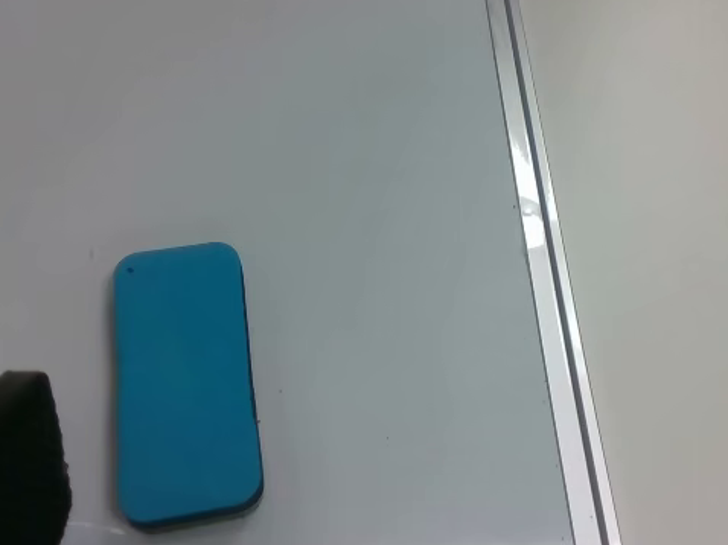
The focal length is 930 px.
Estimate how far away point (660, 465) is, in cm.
40.0
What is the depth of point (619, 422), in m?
0.41
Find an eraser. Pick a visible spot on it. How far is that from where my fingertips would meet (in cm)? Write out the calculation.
Where the fingertips would meet: pixel (448, 450), depth: about 12.0 cm
Eraser: pixel (186, 382), depth: about 38.2 cm
Ahead = object depth - fingertip depth = 38.2 - 12.0 = 26.2 cm
Right of the fingertips: about -10.2 cm
Down from the fingertips: about 3.7 cm
Distance = sqrt(ahead^2 + right^2 + down^2) = sqrt(26.2^2 + (-10.2)^2 + 3.7^2) = 28.4 cm
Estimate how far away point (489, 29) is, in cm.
55.9
